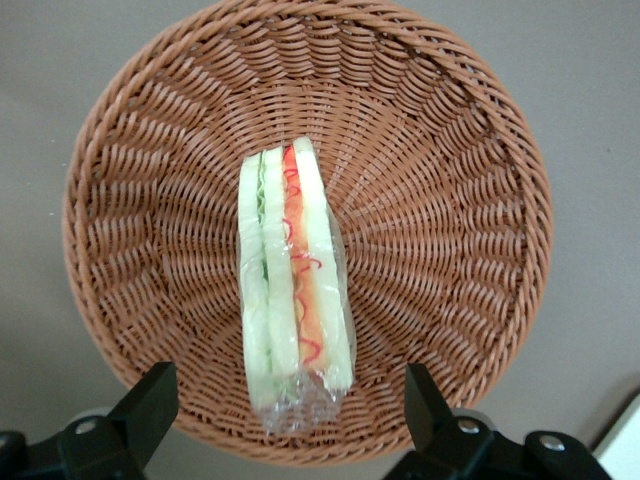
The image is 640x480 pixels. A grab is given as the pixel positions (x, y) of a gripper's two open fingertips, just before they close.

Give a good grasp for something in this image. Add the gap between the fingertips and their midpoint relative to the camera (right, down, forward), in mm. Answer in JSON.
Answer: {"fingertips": [[229, 313], [359, 280]], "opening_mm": 68, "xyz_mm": [-15, 26, 194]}

